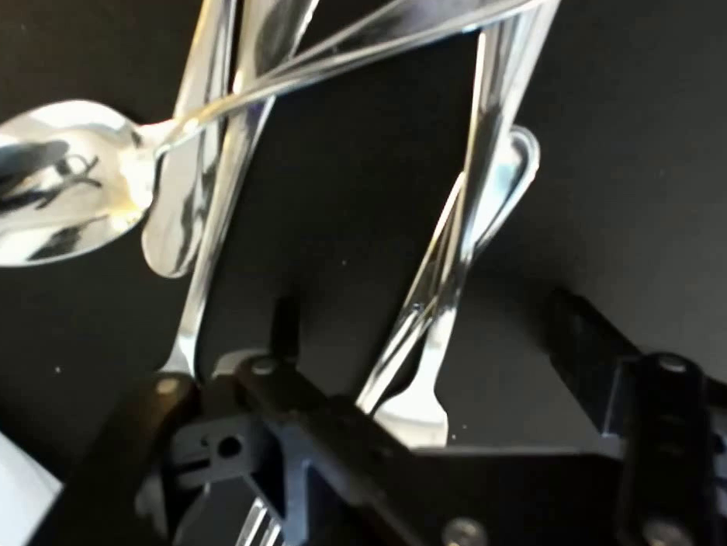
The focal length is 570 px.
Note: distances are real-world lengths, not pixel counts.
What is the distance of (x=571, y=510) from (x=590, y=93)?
0.109m

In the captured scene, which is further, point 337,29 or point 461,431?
point 461,431

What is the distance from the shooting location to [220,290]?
16.8 cm

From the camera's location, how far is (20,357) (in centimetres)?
17.5

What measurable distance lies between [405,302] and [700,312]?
0.084 metres

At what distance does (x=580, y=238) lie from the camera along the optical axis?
0.163 metres

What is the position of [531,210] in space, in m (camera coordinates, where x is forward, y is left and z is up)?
(0.161, -0.046, 0.017)

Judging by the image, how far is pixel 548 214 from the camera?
161 mm

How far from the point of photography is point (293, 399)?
107mm

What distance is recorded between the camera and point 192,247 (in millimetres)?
164

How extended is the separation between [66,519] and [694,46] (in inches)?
6.68

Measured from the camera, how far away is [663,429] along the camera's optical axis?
96 mm

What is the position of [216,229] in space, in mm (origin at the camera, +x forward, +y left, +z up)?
(162, 42, 13)

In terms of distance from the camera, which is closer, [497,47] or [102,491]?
[102,491]

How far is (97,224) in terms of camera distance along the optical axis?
0.525ft

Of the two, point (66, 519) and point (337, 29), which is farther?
point (337, 29)

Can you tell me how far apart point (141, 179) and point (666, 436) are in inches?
5.41

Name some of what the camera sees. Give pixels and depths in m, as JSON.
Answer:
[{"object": "spoon", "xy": [46, 182], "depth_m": 0.155}, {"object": "fork", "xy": [437, 342], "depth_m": 0.171}]
